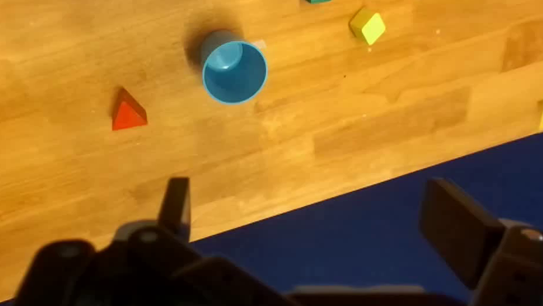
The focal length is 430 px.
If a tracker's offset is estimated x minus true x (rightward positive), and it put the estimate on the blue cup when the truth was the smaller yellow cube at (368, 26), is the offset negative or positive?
negative
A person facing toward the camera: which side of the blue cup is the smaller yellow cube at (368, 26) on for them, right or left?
left
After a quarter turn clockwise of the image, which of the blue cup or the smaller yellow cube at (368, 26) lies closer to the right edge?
the smaller yellow cube
